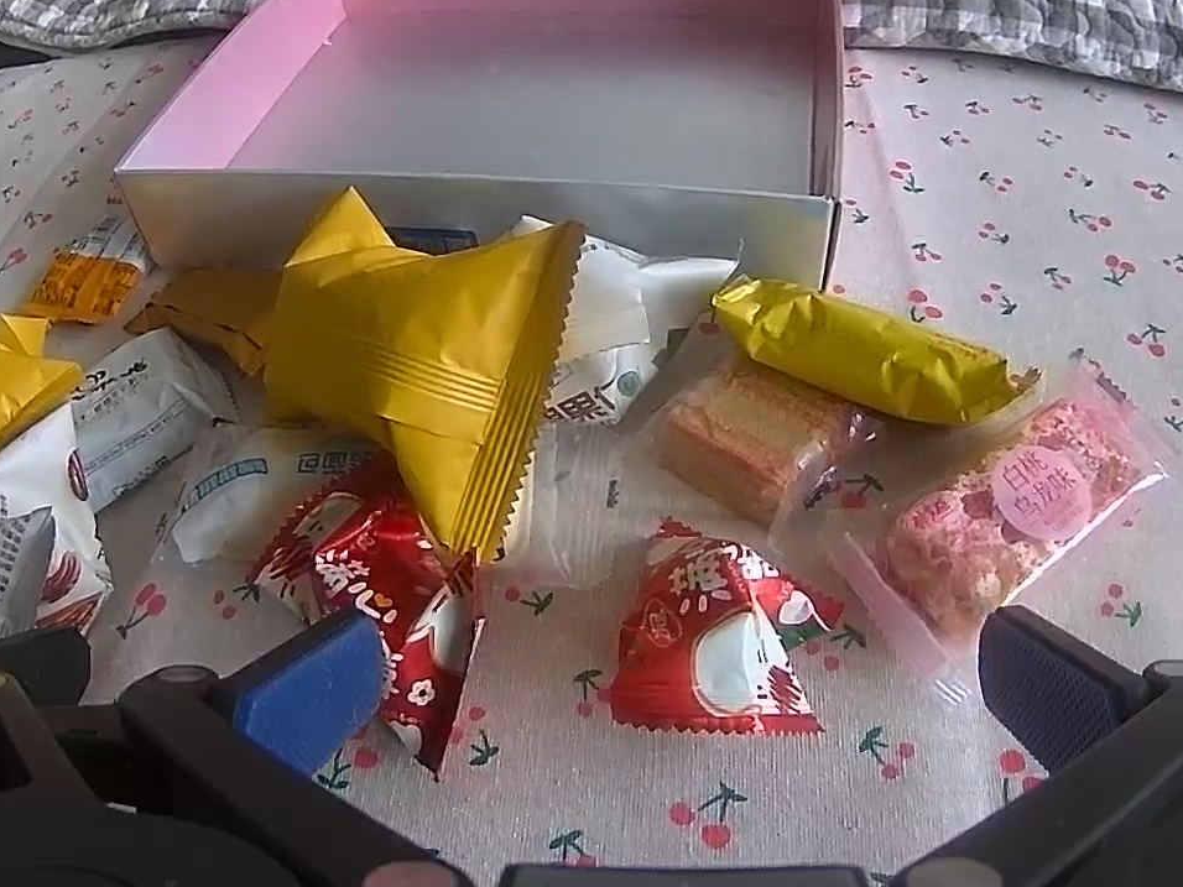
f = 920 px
**For reaching the smaller red packet, does the pink crispy-rice bar go up or down in the picture?**
down

**In the photo, is the wafer pack right or left of the pink crispy-rice bar?**
left

**How far should the wafer pack at (x=751, y=427) move left/right, up/down and forward/back, in the camera's frame, to reach where the smaller red packet at (x=718, y=651) is? Use cm.**
left 1.1 centimeters, then down 4.2 centimeters, then back 5.8 centimeters

**In this photo, would you say the gold-wrapped roll is down or up from the smaller red packet?**
up

**Would a finger opening of 1 centimeter be too small for the gold-wrapped roll?**
yes

